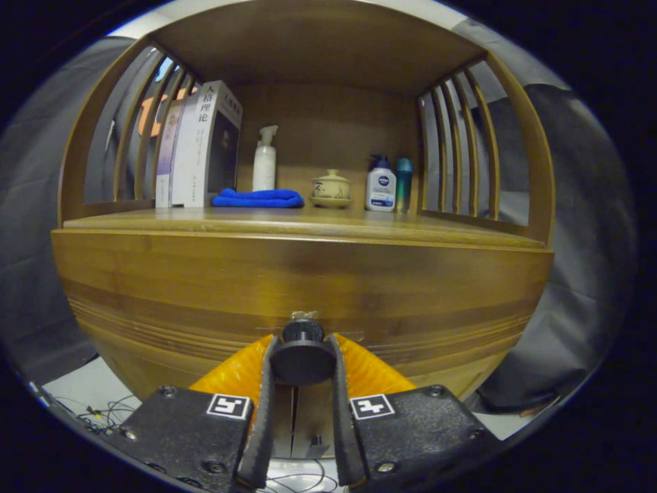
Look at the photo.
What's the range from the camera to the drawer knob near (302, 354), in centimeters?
10.1cm
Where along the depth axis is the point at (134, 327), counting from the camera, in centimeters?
12.4cm
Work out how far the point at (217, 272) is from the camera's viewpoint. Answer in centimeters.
12.3cm
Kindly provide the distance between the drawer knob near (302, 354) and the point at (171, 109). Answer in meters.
0.470m
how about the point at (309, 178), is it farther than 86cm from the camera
no
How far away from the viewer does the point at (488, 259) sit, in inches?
5.5in
